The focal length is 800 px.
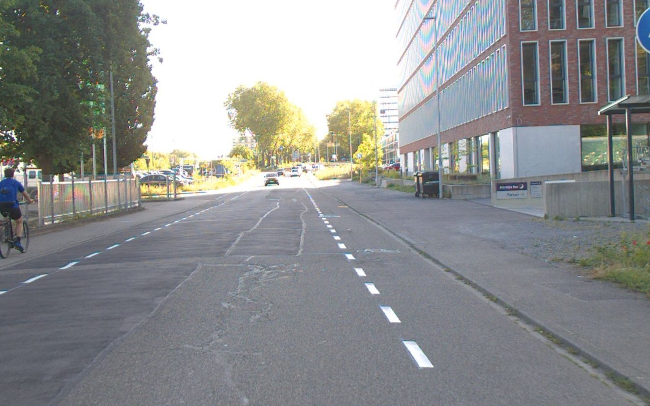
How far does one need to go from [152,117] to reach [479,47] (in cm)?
2257

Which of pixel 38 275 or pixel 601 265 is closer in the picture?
pixel 601 265

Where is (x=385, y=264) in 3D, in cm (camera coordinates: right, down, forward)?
(102, 98, 1348)

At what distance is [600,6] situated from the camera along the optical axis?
3795 cm

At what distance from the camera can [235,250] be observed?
611 inches

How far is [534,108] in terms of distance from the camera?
3819cm

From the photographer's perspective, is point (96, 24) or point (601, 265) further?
point (96, 24)

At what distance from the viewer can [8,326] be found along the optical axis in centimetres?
840

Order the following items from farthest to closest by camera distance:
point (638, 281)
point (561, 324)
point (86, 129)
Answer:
1. point (86, 129)
2. point (638, 281)
3. point (561, 324)

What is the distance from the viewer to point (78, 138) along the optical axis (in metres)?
28.6

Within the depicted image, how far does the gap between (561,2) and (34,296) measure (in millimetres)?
33129

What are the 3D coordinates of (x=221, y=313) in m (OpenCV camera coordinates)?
(-1.13, 1.15, 8.75)

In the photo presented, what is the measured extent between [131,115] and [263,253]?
39.7 meters

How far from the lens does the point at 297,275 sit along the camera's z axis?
11972 mm

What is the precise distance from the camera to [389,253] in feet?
49.5

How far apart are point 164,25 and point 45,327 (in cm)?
2242

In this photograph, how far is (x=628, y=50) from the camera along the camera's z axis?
38.0m

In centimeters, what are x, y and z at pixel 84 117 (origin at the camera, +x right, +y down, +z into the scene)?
(-799, -271, 2631)

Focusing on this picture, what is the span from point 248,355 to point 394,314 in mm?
2299

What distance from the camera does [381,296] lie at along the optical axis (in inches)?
390

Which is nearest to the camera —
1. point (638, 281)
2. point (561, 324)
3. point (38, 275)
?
point (561, 324)

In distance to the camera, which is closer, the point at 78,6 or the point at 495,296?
the point at 495,296

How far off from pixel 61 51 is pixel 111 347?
2004cm
